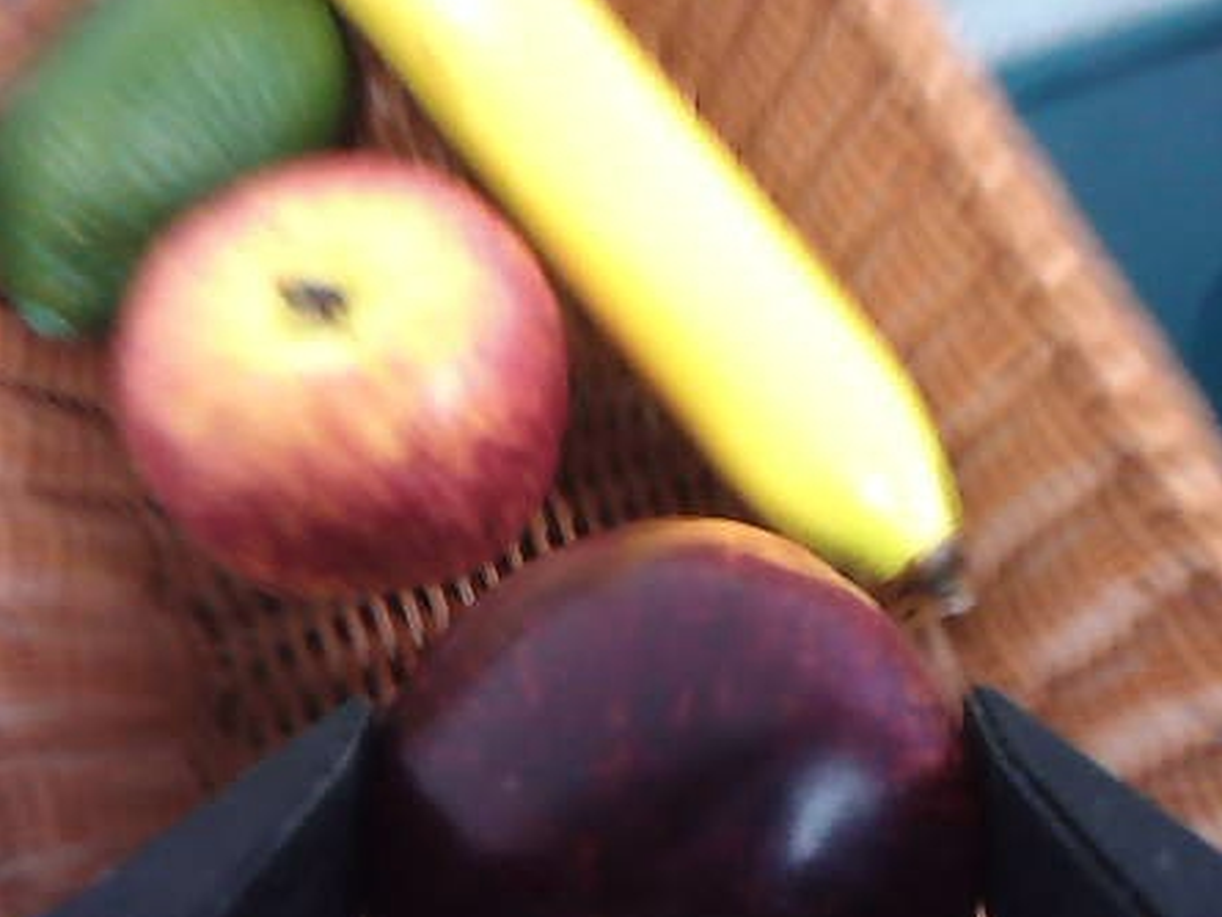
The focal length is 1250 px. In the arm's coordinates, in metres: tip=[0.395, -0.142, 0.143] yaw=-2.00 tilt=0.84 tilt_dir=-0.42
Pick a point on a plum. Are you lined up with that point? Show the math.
Plum: at (675, 802)
Where the gripper would land if lowered vertically: (685, 731)
Gap right in the picture ≈ -0.001 m
Gap up in the picture ≈ -0.010 m
Picture right, in the arm's axes = (cos(yaw), sin(yaw)) = (cos(-2.00), sin(-2.00)) = (-0.416, -0.909)
Picture up, in the arm's axes = (-sin(yaw), cos(yaw)) = (0.909, -0.416)
Move = gap right × picture right + gap up × picture up = -0.001 × (-0.416, -0.909) + (-0.010) × (0.909, -0.416) = (-0.009, 0.005) m
Target = tip + move = (0.395, -0.142) + (-0.009, 0.005) = (0.386, -0.137) m
Distance to move = √((-0.009)² + 0.005²) = 0.010 m
Lined up (within 0.02 m)? 0.010 < 0.02, so yes
